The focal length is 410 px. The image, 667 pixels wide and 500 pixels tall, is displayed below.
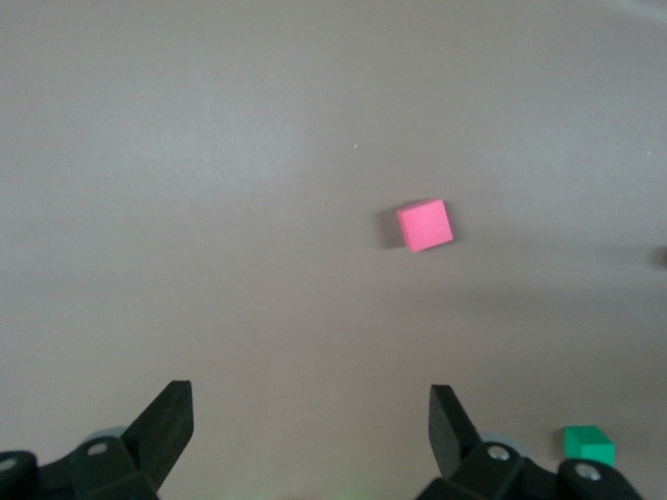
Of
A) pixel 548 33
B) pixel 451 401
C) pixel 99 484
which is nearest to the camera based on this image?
pixel 99 484

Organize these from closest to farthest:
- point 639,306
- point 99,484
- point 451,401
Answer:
point 99,484 → point 451,401 → point 639,306

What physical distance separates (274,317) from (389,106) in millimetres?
371

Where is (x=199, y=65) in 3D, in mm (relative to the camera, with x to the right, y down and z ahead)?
(-204, -281, 596)

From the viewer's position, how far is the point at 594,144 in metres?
0.59

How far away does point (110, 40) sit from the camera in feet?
1.95

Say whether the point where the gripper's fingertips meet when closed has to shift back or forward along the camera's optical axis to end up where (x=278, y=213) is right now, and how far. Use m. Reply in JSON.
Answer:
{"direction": "forward", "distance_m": 0.464}

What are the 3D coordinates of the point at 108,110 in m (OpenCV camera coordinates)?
(-0.348, -0.219, 0.611)

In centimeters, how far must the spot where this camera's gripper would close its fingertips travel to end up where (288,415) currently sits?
56.5

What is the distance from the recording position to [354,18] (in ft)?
1.89

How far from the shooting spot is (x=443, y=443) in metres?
0.13

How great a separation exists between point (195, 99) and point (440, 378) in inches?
23.02

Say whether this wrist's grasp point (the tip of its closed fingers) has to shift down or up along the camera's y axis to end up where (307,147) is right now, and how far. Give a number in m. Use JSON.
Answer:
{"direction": "up", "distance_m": 0.224}

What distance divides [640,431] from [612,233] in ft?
1.12

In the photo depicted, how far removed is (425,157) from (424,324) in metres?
0.26

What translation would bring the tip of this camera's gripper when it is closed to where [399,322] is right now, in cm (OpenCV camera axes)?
(11.1, 4.7, 48.6)

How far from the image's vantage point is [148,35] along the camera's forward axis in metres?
0.59

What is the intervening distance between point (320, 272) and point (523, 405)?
40.4 centimetres

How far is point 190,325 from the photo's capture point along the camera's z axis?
26.11 inches

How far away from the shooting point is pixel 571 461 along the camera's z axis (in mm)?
101

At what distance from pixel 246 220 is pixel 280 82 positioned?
0.696 feet

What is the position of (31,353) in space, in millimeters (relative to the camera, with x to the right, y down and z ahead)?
(-519, 169, 681)

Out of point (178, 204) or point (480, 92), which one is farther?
point (178, 204)

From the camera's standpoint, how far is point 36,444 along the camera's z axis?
70.9 cm

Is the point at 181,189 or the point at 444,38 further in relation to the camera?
the point at 181,189

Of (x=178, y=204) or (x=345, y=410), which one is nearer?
(x=178, y=204)

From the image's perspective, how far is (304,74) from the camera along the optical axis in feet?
1.94
